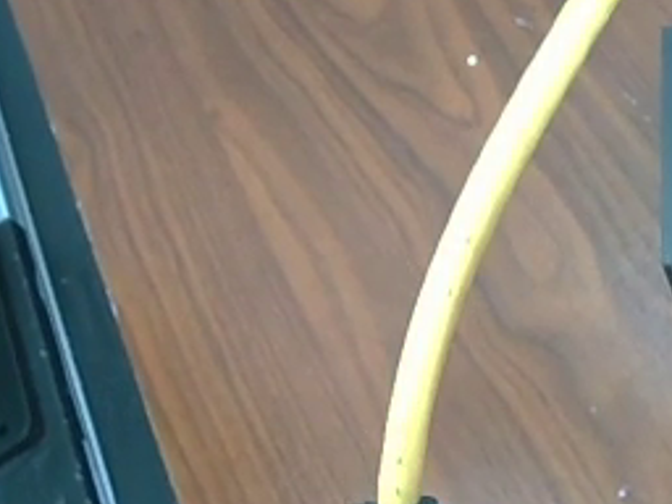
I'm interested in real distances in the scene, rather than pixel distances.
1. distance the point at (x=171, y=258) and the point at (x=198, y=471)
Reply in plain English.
The actual distance between the point at (x=171, y=258) and the point at (x=198, y=471) is close to 10.6 cm.
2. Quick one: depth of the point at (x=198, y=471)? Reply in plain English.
The point at (x=198, y=471) has a depth from the camera of 41.6 cm.
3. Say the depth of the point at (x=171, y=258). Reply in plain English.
In camera coordinates, the point at (x=171, y=258) has a depth of 47.8 cm.
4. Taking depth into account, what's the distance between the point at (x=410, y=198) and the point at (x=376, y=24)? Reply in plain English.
Taking depth into account, the point at (x=410, y=198) and the point at (x=376, y=24) are 9.8 cm apart.
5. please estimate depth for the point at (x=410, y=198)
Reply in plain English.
Seen from the camera, the point at (x=410, y=198) lies at a depth of 43.2 cm.
